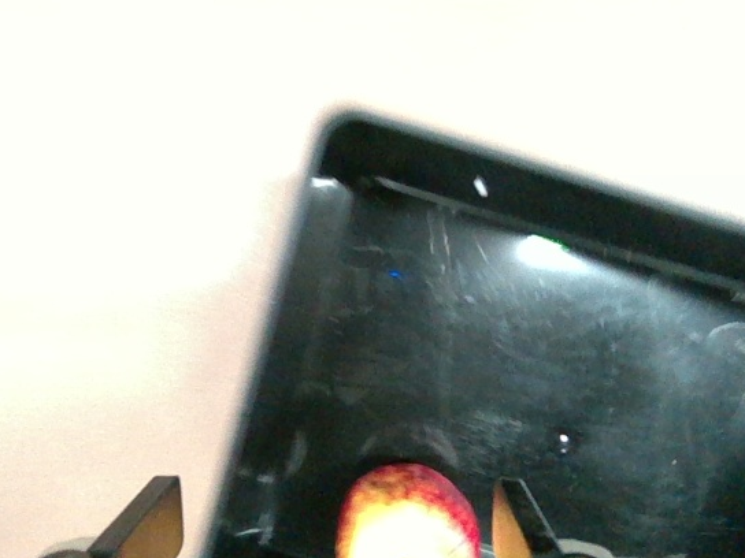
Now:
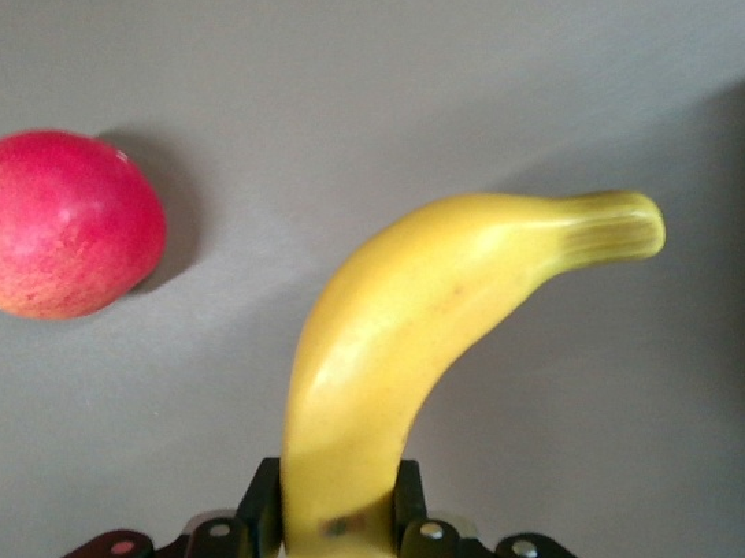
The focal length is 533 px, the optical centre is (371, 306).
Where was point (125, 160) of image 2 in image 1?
out of view
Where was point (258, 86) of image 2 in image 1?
out of view
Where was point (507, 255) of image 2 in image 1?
out of view
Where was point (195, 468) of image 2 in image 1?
out of view
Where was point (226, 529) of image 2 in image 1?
on the gripper
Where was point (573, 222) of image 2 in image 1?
out of view
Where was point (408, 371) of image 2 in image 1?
out of view
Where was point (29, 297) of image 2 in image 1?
out of view
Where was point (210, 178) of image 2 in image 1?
out of view
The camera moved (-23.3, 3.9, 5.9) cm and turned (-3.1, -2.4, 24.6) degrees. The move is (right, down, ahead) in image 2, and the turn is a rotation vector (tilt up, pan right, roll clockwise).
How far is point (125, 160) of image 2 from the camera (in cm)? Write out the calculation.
In image 1: out of view, so can't triangulate
Estimated depth ~ 21.3 cm
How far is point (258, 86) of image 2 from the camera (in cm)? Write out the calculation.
In image 1: out of view, so can't triangulate
Estimated depth ~ 24.0 cm
